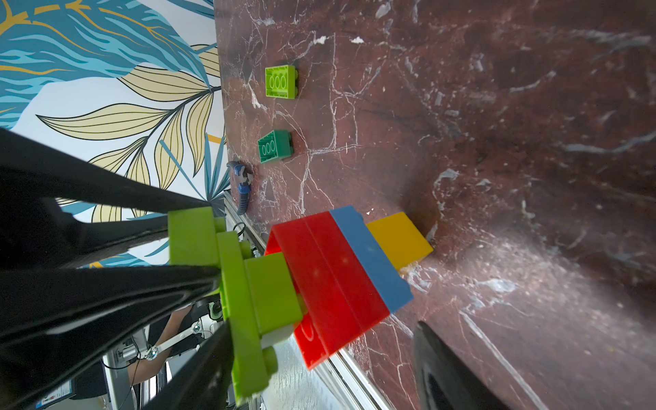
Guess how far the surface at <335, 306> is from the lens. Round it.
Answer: Maybe 0.11 m.
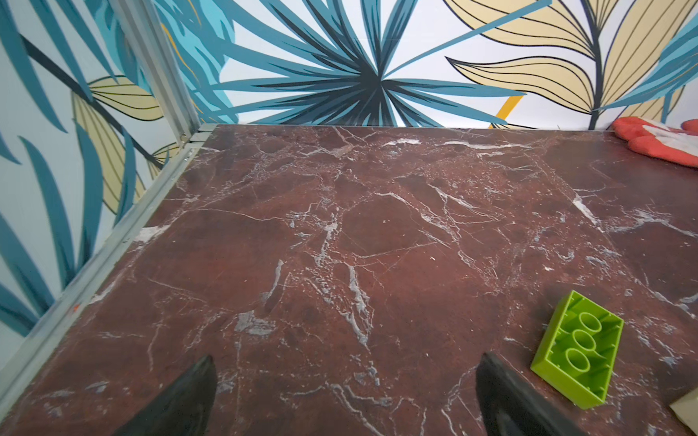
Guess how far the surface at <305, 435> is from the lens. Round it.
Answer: Maybe 0.16 m.
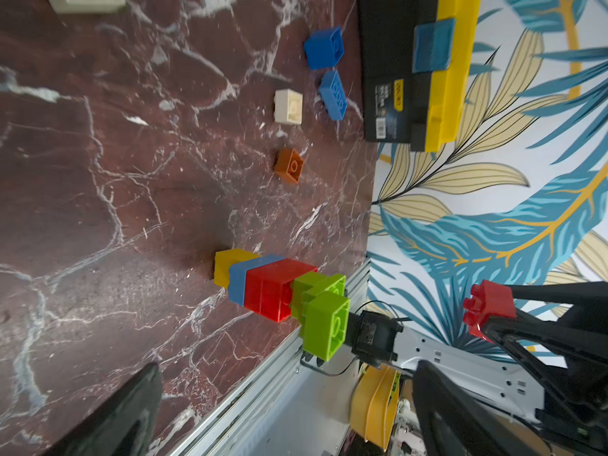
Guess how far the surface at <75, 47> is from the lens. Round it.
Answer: Maybe 0.14 m.
